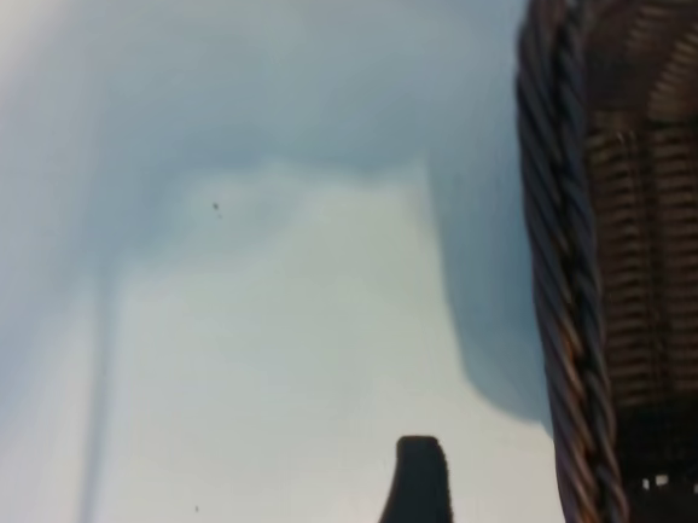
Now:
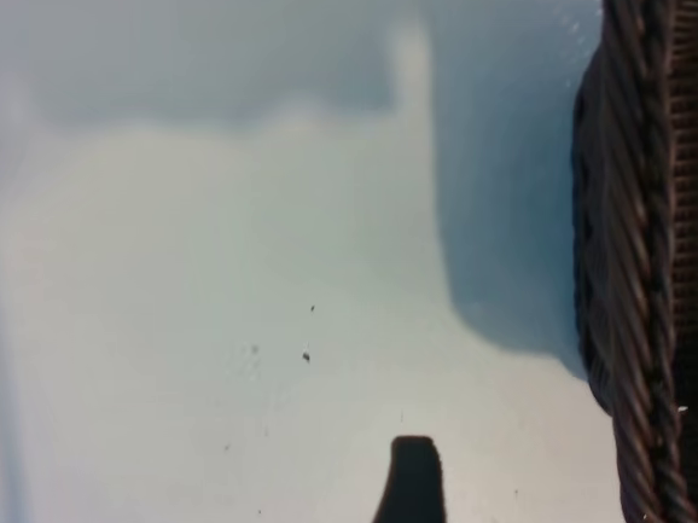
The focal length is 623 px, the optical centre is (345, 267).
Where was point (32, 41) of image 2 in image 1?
out of view
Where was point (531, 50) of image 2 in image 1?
out of view
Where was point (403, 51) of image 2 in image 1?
out of view
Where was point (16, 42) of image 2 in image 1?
out of view
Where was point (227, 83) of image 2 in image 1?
out of view
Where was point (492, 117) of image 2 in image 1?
out of view
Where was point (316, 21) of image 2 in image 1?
out of view
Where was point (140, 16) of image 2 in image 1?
out of view
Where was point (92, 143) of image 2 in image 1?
out of view
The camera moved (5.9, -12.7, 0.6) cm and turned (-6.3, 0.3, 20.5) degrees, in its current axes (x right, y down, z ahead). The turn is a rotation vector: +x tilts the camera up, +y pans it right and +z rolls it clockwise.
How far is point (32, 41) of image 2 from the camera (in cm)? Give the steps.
In image 1: out of view, so can't triangulate
Depth ≈ 22.6 cm
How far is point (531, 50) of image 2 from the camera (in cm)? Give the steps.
In image 1: out of view, so can't triangulate
Depth ≈ 23.9 cm
